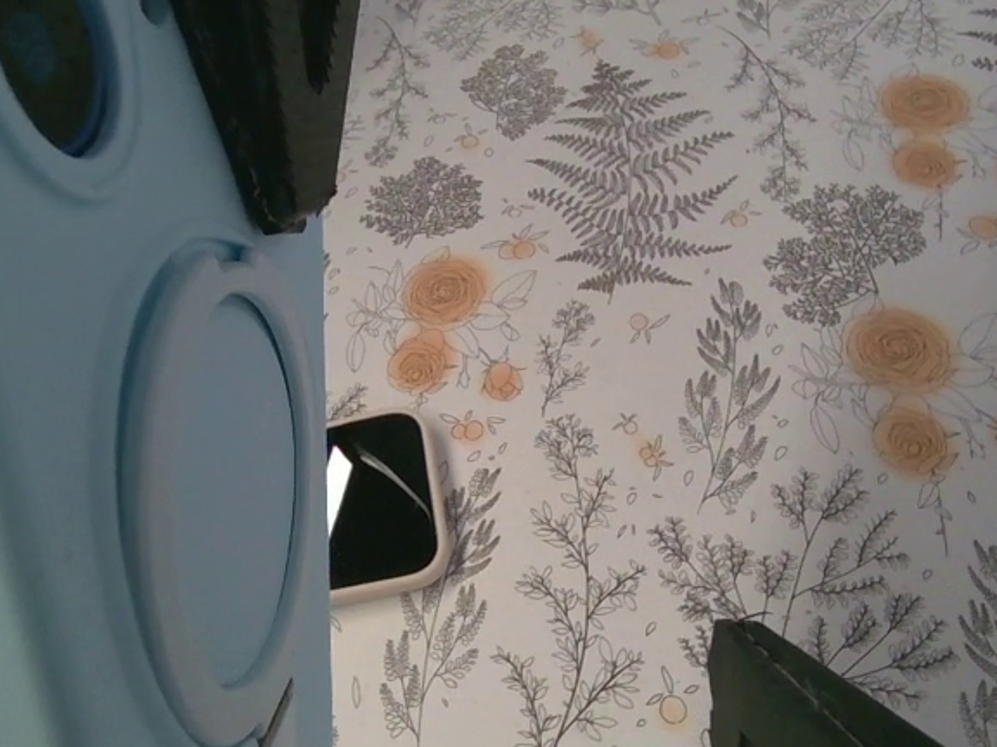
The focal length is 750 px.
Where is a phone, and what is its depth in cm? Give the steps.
Location: (383, 495)
Edges: (365, 413), (395, 594)
Span in pixels = sqrt((395 - 365)^2 + (594 - 413)^2) = 183 px
Physical span ≈ 7.6 cm
Depth = focal length * physical span / span in pixels = 750 * 7.6 / 183 = 31.1 cm
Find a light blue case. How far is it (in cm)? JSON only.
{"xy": [56, 322], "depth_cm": 5.1}
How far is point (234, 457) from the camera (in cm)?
8.1
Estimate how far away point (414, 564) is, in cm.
27.9
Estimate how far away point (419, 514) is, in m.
0.288
